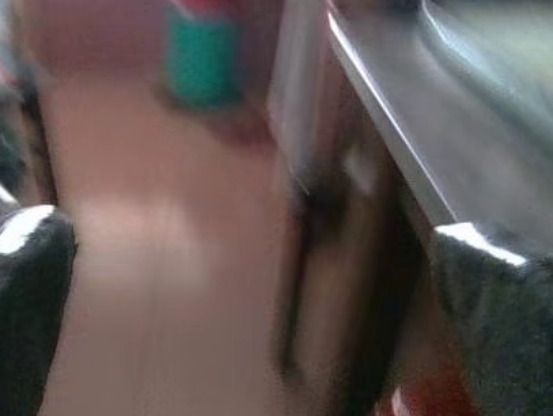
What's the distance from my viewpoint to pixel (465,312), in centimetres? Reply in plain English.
Pixel (465,312) appears at a camera distance of 9.4 cm.

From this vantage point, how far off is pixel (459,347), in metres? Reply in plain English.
Relative to the camera, pixel (459,347) sits at a depth of 0.096 m.

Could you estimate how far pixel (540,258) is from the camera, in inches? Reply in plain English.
Pixel (540,258) is at a depth of 3.3 in.

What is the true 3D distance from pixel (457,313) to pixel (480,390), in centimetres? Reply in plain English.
Taking depth into account, pixel (457,313) and pixel (480,390) are 1.3 cm apart.

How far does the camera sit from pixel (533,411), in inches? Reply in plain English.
Pixel (533,411) has a depth from the camera of 3.0 in.

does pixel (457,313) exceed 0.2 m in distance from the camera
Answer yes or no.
No

